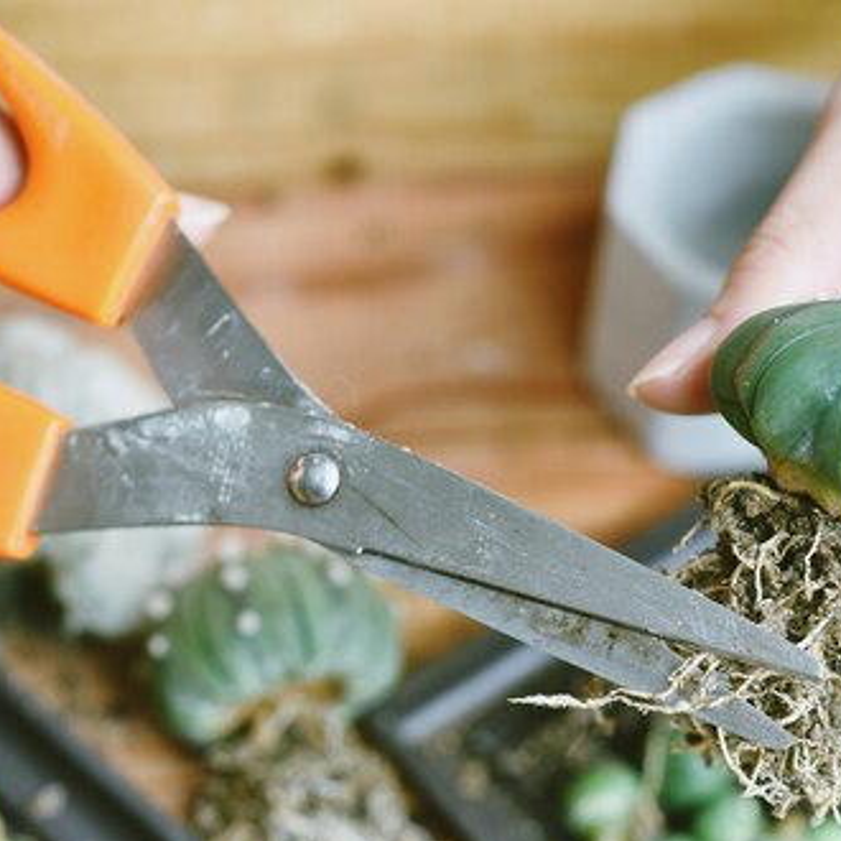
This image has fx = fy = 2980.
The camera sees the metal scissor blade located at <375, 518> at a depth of 440 mm.
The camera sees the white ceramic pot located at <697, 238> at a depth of 596 mm.
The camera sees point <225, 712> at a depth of 549 mm.
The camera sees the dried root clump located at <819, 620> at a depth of 431 mm.
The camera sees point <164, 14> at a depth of 610 mm.
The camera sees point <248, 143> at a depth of 640 mm.
